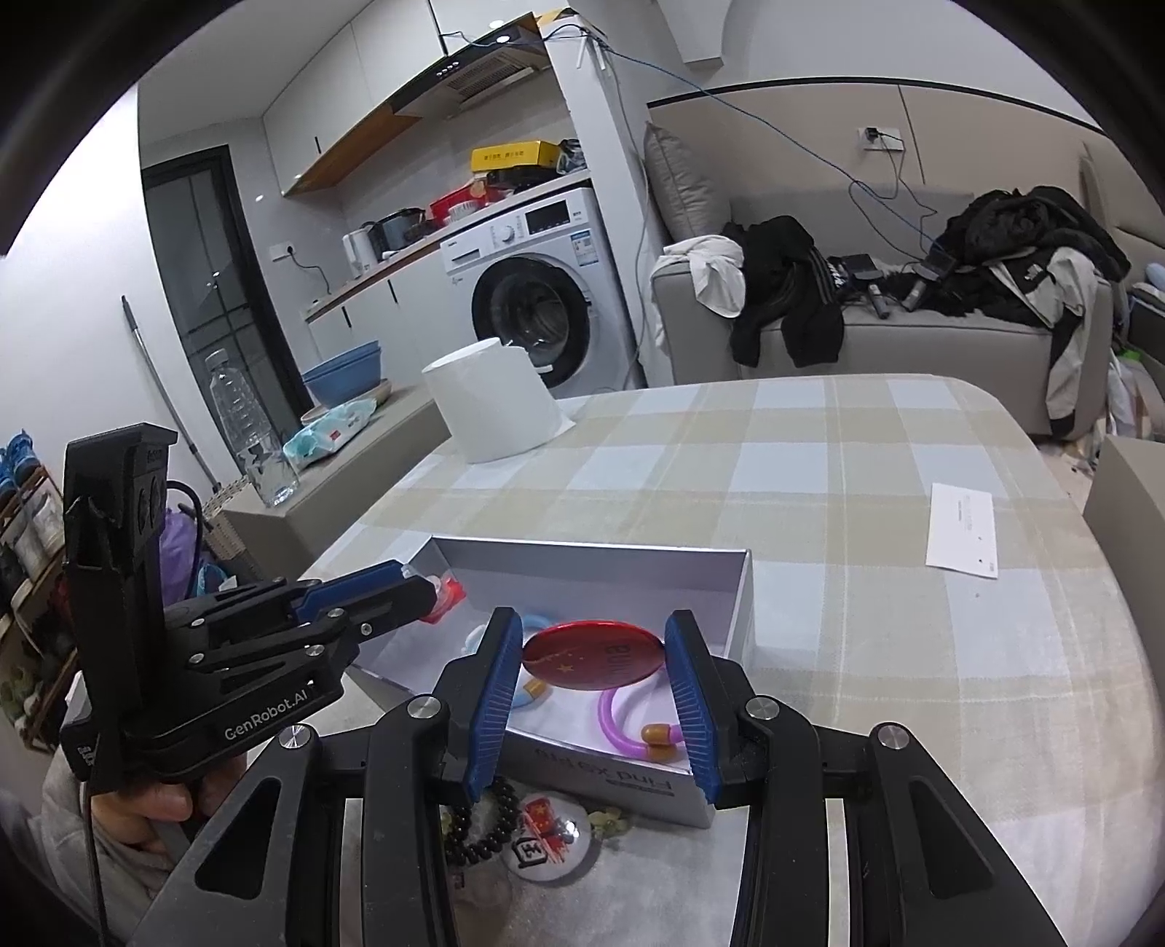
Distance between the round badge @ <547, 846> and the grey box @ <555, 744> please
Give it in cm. 6.5 cm
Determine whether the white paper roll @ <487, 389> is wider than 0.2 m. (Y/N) N
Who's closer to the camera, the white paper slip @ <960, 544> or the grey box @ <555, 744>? the grey box
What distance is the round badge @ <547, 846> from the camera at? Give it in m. 0.141 m
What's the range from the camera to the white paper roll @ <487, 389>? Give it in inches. 17.9 in
